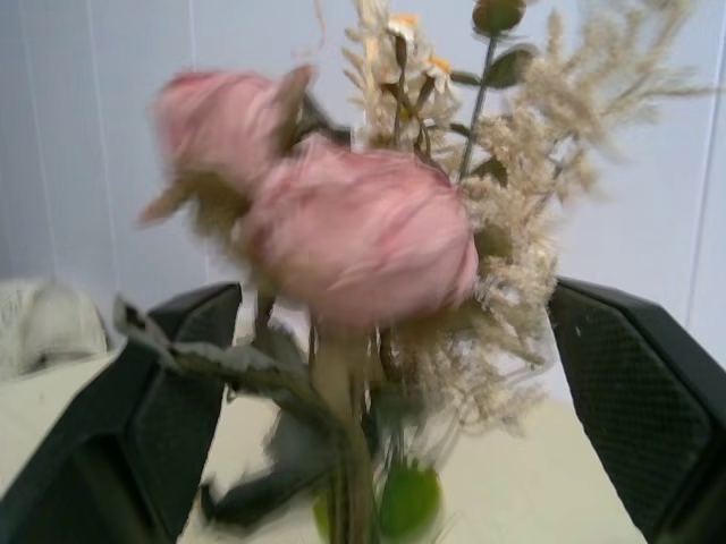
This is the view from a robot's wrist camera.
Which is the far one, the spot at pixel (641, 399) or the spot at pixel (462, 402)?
the spot at pixel (462, 402)
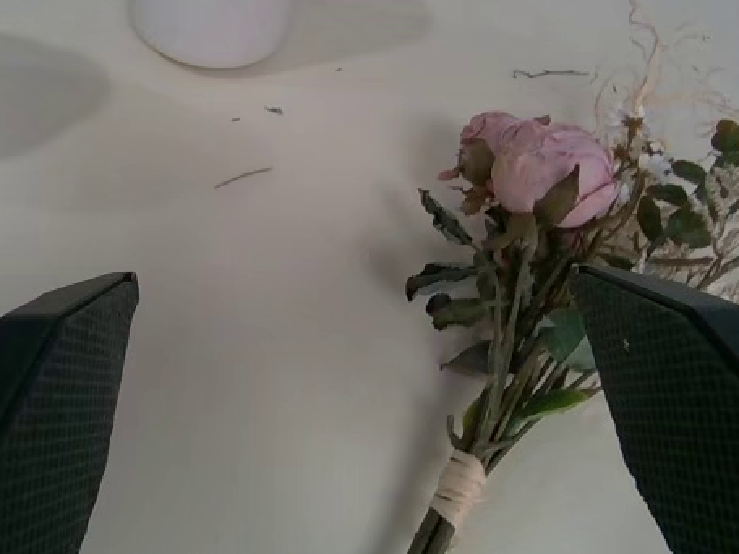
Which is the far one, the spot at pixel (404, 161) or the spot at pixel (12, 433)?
the spot at pixel (404, 161)
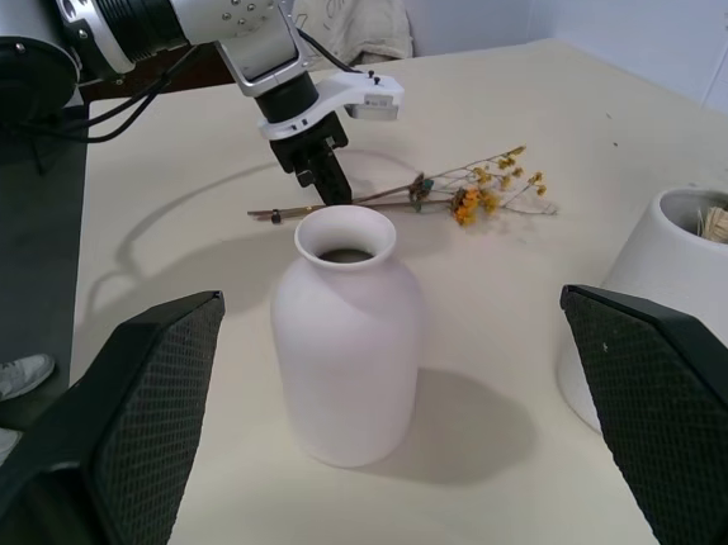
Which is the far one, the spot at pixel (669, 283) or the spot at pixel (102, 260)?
the spot at pixel (102, 260)
